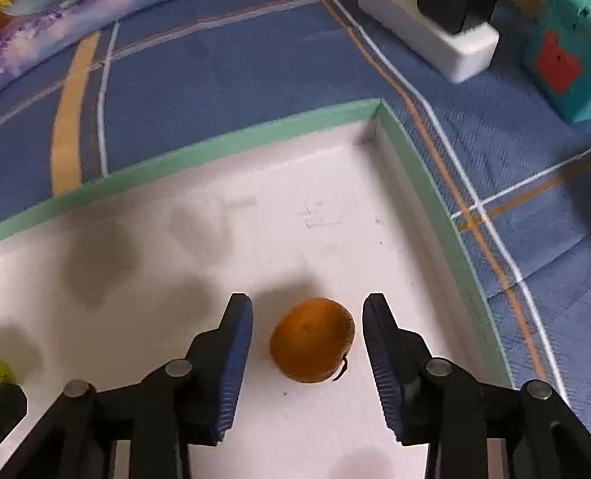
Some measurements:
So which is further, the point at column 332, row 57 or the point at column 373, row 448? the point at column 332, row 57
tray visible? yes
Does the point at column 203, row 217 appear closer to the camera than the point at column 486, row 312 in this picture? no
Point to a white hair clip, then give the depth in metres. no white hair clip in view
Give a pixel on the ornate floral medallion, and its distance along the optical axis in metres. no ornate floral medallion in view
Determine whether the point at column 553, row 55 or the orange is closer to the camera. the orange
